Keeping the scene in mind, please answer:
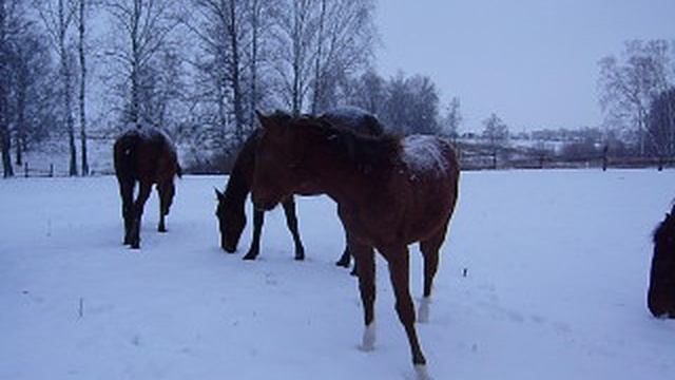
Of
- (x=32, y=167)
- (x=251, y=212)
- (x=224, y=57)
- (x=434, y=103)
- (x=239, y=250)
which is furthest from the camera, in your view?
(x=434, y=103)

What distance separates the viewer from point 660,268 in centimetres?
632

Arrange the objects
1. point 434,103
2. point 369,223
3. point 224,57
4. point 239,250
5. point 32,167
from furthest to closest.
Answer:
point 434,103 > point 32,167 > point 224,57 > point 239,250 > point 369,223

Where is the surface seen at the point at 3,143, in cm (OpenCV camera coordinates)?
(-1757, -247, 2997)

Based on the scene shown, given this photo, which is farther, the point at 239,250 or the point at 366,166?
the point at 239,250

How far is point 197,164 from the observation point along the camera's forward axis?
101 feet

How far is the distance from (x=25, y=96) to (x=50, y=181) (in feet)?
45.2

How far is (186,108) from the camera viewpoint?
1179 inches

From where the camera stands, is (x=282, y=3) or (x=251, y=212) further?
(x=282, y=3)

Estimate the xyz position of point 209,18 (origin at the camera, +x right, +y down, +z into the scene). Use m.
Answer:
(-6.67, -8.91, 29.62)

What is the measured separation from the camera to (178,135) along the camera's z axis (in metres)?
30.0

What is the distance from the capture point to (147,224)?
37.3 feet

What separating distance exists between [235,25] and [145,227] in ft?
67.7

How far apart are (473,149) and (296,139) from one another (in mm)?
65128

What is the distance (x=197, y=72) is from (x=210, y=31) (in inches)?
87.2

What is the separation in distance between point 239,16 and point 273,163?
88.5 ft

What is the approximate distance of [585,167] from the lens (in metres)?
34.6

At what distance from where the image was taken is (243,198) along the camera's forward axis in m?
8.37

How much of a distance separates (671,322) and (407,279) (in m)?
3.77

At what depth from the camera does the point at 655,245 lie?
6.57 m

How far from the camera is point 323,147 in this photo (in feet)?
14.2

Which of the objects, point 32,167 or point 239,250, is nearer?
point 239,250

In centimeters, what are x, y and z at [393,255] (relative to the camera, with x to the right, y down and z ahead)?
(42, 49, 427)
